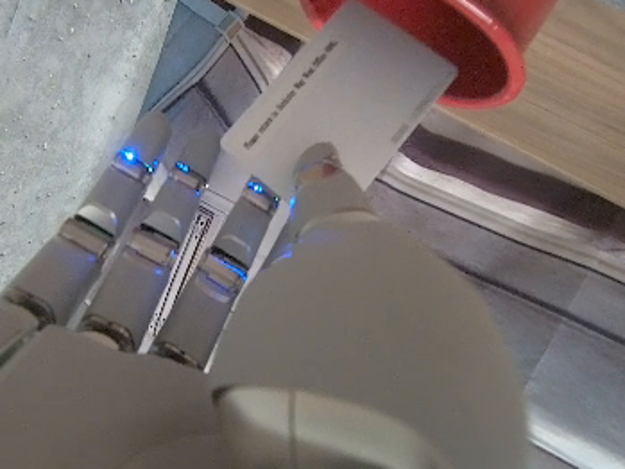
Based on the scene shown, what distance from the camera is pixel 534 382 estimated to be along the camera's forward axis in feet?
1.46

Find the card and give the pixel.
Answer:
(346,93)

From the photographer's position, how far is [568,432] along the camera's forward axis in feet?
1.43

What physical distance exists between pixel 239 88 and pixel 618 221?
0.41m

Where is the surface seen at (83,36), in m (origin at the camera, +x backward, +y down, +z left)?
(-0.430, -0.211, 0.264)

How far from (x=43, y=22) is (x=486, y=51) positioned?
41.3 centimetres

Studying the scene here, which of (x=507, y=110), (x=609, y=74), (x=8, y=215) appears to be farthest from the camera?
(x=8, y=215)

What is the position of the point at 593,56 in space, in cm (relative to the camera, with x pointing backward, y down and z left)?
(-26.1, -8.9, -14.9)

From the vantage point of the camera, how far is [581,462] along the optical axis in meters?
0.43

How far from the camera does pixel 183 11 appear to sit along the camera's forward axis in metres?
0.53

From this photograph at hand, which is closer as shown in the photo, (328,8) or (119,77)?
(328,8)

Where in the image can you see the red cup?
(445, 9)

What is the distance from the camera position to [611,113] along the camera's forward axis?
1.012 feet

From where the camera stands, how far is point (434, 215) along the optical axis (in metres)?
0.49

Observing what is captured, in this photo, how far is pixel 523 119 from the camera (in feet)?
1.24

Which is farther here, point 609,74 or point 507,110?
point 507,110

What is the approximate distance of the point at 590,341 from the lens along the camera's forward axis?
445 mm

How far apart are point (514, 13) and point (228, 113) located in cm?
40.3

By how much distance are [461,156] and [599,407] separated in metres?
0.26
